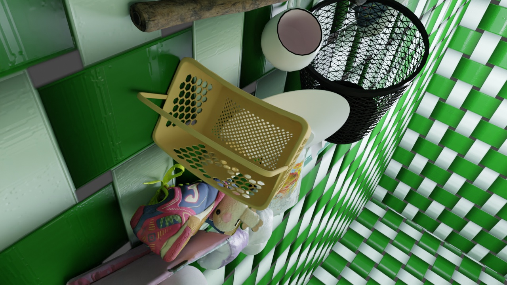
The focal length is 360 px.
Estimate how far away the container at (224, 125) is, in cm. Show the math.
Edges: (137, 93), (287, 176)
Real size across the view ≈ 21.3 cm
Apparent size = √((287 - 137)² + (176 - 93)²) = 171 px
Depth = focal length × real size / apparent size = 360 × 21.3 / 171 = 44.8 cm
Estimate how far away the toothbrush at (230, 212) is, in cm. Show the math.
Edges: (214, 208), (257, 230)
Real size across the view ≈ 10.7 cm
Apparent size = √((257 - 214)² + (230 - 208)²) = 48 px
Depth = focal length × real size / apparent size = 360 × 10.7 / 48 = 80.2 cm
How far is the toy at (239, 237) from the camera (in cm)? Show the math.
Edges: (202, 267), (272, 211)
Real size across the view ≈ 21.3 cm
Apparent size = √((272 - 202)² + (267 - 211)²) = 90 px
Depth = focal length × real size / apparent size = 360 × 21.3 / 90 = 85.2 cm
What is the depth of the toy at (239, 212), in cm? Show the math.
Edges: (217, 205), (257, 230)
Real size across the view ≈ 8.8 cm
Apparent size = √((257 - 217)² + (230 - 205)²) = 47 px
Depth = focal length × real size / apparent size = 360 × 8.8 / 47 = 67.4 cm
